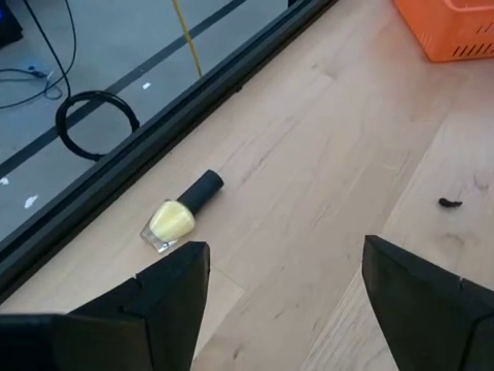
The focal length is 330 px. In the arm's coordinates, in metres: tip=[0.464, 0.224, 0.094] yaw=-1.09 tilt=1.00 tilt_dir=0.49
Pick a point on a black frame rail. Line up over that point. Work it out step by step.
Black frame rail: at (180, 114)
Where the gripper would land: (275, 324)
Error right in the image: about -0.067 m
Error up in the image: about 0.147 m
Image right, in the arm's axes = (cos(yaw), sin(yaw)) = (cos(-1.09), sin(-1.09)) = (0.462, -0.887)
Image up, in the arm's axes = (-sin(yaw), cos(yaw)) = (0.887, 0.462)
Move = error right * image right + error up * image up = -0.067 * (0.462, -0.887) + 0.147 * (0.887, 0.462) = (0.099, 0.127) m
Target = tip + move = (0.464, 0.224) + (0.099, 0.127) = (0.563, 0.351) m
Length of the move = sqrt(0.099^2 + 0.127^2) = 0.161 m
Lined up before moving (within 0.02 m)? 0.161 >= 0.02, so no
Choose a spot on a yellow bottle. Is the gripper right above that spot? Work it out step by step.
Yellow bottle: at (174, 217)
Where the gripper would land: (275, 324)
Error right in the image: about -0.061 m
Error up in the image: about 0.059 m
Image right, in the arm's axes = (cos(yaw), sin(yaw)) = (cos(-1.09), sin(-1.09)) = (0.462, -0.887)
Image up, in the arm's axes = (-sin(yaw), cos(yaw)) = (0.887, 0.462)
Move = error right * image right + error up * image up = -0.061 * (0.462, -0.887) + 0.059 * (0.887, 0.462) = (0.024, 0.081) m
Target = tip + move = (0.464, 0.224) + (0.024, 0.081) = (0.488, 0.305) m
Length of the move = sqrt(0.024^2 + 0.081^2) = 0.084 m
Lined up (within 0.02 m)? 0.084 >= 0.02, so no
